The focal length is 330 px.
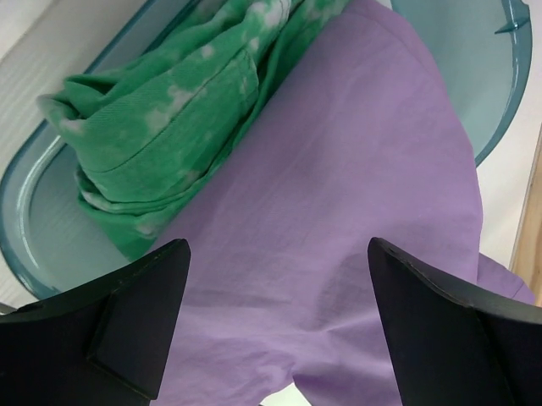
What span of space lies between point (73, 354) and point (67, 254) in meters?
0.168

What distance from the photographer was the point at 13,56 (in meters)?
0.193

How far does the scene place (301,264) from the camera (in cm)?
18.0

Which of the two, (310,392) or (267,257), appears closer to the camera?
(267,257)

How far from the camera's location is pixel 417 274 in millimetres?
103

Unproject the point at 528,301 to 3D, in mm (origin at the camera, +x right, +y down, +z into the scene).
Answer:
(214, 83, 275)

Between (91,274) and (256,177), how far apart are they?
0.466ft

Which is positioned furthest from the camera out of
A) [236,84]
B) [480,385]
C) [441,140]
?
[441,140]

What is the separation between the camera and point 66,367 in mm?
66

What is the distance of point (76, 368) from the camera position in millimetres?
69

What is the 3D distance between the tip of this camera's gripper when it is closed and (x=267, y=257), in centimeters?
2.6

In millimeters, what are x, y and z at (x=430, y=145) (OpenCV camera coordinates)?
(89, -33, 188)

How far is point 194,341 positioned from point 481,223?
19.3 cm

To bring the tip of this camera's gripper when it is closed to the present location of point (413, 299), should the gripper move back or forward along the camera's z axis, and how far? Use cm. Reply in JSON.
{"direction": "back", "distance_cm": 5.1}

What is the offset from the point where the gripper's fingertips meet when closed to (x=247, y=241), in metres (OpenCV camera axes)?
(-0.015, 0.000, 0.018)

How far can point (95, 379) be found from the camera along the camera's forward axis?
0.076m

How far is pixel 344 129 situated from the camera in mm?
166

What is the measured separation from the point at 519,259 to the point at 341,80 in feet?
1.662

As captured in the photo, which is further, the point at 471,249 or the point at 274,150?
the point at 471,249

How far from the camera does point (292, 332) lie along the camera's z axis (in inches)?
7.61

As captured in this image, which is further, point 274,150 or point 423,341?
point 274,150

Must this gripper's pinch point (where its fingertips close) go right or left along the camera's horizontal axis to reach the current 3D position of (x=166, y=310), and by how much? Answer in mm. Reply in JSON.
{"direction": "left", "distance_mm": 41}

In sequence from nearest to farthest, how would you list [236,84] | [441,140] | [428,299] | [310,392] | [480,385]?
[480,385] → [428,299] → [236,84] → [441,140] → [310,392]

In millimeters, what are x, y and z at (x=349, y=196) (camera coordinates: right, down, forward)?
(40, -4, 178)

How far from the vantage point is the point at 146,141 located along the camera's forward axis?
5.56 inches

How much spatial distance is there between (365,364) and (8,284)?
0.248m

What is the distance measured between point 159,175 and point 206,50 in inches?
2.35
